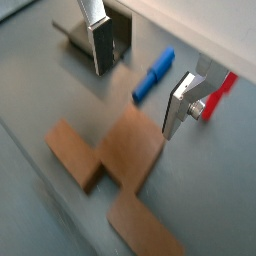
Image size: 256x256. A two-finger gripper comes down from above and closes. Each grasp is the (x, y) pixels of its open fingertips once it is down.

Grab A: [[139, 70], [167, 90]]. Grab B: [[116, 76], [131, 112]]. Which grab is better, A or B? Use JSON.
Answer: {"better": "A", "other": "misses"}

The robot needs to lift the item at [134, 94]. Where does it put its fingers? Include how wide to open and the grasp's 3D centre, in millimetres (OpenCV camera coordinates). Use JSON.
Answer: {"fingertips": [[144, 70], [164, 85]], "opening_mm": 41, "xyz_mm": [50, -64, 266]}

